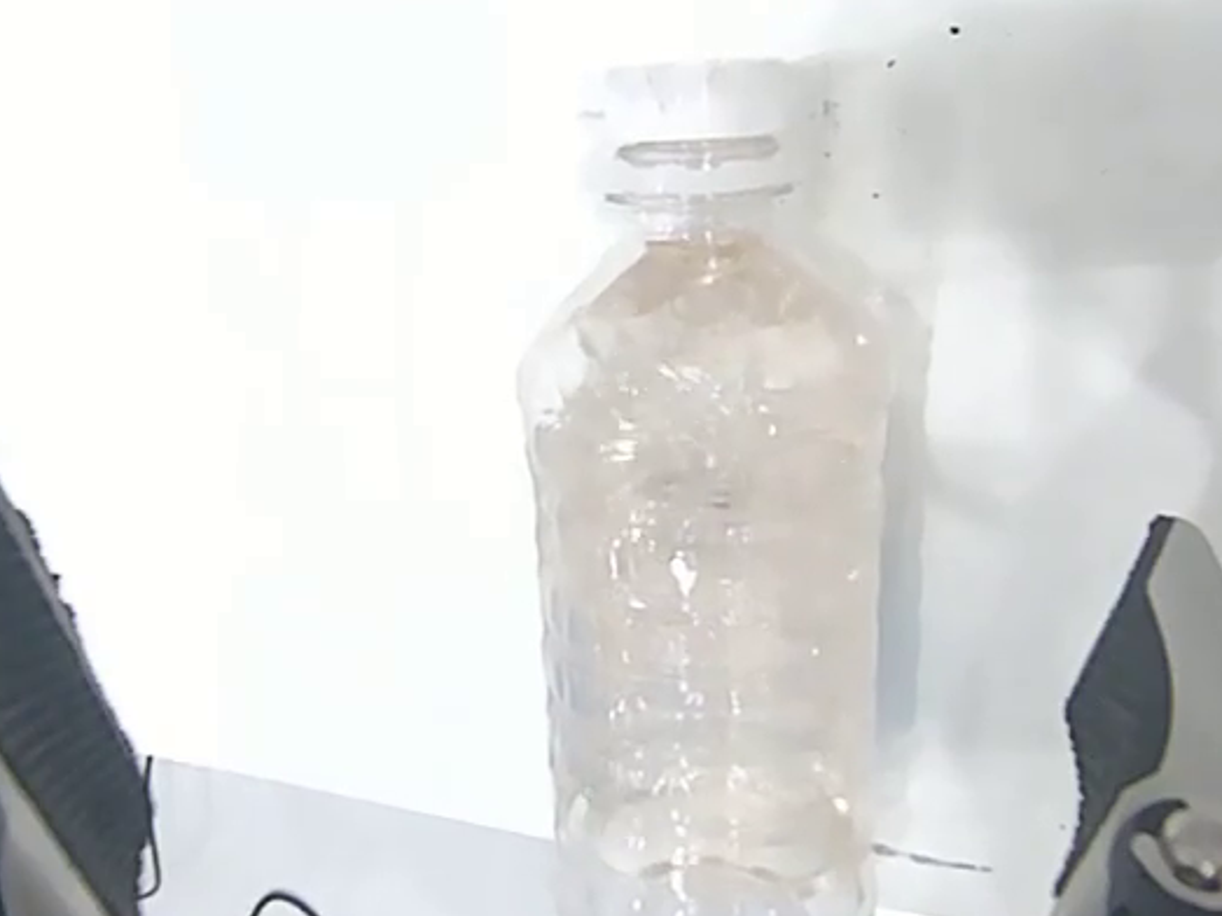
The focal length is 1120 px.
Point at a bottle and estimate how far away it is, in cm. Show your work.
Position in the image: (706, 398)
Opposite edges: (540, 558), (880, 536)
Size in pixels = sqrt((880 - 540)^2 + (558 - 536)^2) = 341 px
Physical size: about 6.3 cm
Depth = focal length * physical size / size in pixels = 1120 * 6.3 / 341 = 20.7 cm
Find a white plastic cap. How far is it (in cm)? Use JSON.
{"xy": [727, 150], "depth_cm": 17.8}
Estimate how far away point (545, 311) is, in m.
0.24
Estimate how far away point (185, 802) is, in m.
1.20
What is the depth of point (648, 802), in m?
0.22
